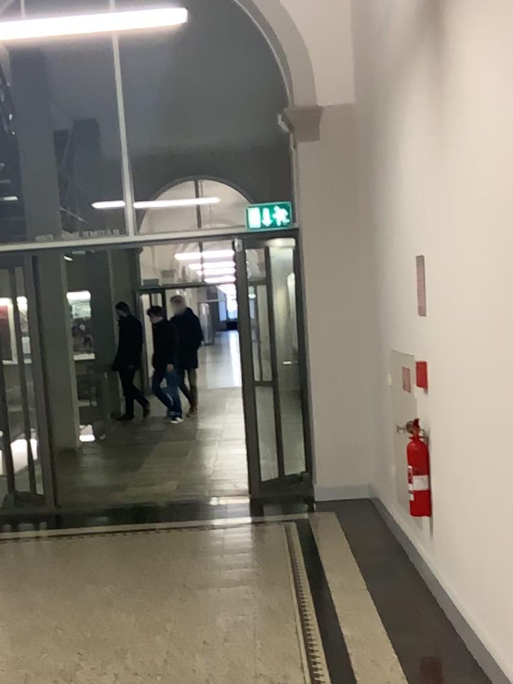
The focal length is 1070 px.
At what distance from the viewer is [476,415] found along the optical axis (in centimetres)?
432

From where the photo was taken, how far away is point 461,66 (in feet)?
14.0

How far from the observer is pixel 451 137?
4552 millimetres

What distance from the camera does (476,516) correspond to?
4.35 meters

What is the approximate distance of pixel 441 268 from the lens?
16.4 ft

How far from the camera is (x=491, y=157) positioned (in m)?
3.84

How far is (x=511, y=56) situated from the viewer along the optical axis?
11.4 ft
